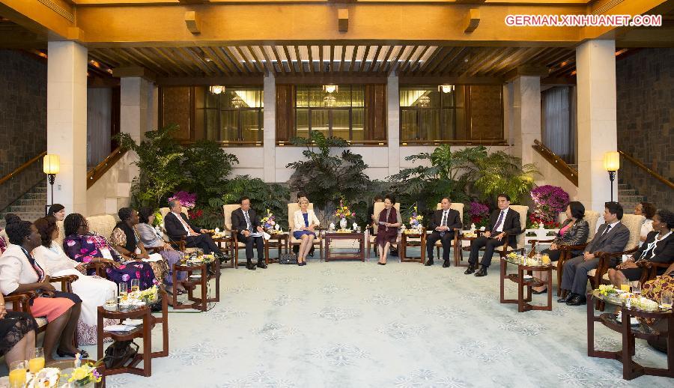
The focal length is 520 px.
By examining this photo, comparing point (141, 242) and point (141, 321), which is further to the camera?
point (141, 242)

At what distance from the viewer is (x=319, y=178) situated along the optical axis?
517 inches

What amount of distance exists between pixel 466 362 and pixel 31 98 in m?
13.2

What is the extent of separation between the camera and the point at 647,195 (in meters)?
12.7

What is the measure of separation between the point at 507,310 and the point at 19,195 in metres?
11.6

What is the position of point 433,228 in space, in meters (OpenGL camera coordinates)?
(1.85, -0.66, -9.88)

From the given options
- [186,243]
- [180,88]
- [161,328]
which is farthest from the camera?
[180,88]

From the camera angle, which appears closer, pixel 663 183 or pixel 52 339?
pixel 52 339

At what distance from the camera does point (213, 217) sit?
1255 cm

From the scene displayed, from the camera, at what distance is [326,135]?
588 inches

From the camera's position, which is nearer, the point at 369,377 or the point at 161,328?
the point at 369,377

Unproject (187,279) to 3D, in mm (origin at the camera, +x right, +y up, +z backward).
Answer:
(-1958, -1114, -6789)

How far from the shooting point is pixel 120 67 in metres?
13.3

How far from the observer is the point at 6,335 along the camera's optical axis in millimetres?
3445

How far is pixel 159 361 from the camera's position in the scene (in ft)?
14.3

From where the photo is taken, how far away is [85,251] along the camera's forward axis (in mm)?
5652

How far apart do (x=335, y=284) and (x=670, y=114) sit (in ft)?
30.8

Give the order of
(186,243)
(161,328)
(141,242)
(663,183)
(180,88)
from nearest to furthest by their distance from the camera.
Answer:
(161,328) < (141,242) < (186,243) < (663,183) < (180,88)

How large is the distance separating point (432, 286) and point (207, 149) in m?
7.72

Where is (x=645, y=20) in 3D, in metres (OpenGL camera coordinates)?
(4.98, 2.80, -8.38)

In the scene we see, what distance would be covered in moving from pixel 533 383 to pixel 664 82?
37.0ft

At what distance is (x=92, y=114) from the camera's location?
52.5 feet

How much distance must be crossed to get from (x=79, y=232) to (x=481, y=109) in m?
11.9
